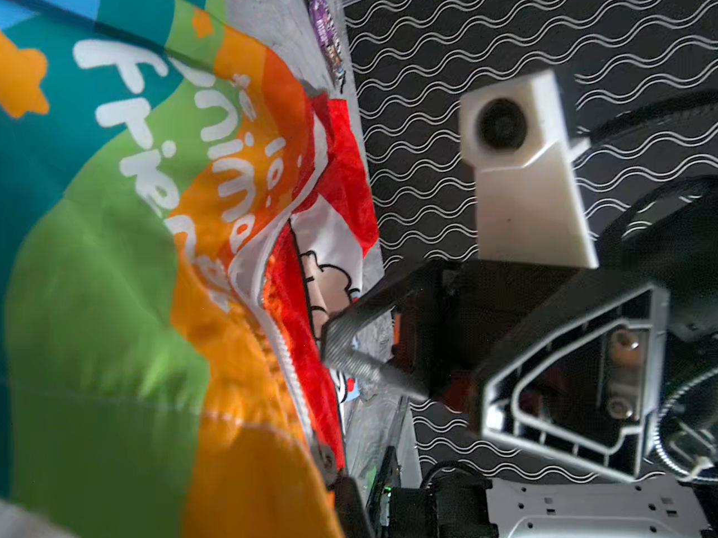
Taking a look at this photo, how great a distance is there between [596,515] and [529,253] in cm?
38.4

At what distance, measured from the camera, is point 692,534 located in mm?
377

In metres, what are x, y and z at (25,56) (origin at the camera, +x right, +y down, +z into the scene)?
(-0.097, -0.058, 0.100)

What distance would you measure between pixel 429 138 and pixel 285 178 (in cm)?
52.2

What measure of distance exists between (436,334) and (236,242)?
115mm

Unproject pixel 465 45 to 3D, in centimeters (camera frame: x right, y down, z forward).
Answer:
(18.2, -36.3, 66.6)

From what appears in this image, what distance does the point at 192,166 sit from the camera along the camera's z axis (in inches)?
6.54

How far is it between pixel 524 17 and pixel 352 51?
29.6 centimetres

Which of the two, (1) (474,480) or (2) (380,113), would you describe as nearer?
(1) (474,480)

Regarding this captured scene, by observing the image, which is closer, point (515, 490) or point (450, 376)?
point (450, 376)

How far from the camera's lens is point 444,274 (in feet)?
0.650

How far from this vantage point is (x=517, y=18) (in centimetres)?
64.0

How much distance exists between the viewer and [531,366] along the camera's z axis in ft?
0.381

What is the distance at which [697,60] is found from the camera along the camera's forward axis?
1.917ft

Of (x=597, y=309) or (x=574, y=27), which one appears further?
(x=574, y=27)

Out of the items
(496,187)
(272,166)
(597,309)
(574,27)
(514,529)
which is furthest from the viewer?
(574,27)

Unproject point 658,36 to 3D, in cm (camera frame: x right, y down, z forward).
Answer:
(44.0, -32.2, 59.3)

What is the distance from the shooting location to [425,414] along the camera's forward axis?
2.658ft

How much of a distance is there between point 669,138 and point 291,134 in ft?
2.062

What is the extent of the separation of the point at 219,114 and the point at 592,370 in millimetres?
190

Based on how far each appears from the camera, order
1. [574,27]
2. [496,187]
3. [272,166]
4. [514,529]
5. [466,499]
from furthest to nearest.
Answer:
[574,27]
[466,499]
[514,529]
[272,166]
[496,187]

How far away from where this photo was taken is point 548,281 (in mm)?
157

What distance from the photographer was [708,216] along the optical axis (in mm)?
186
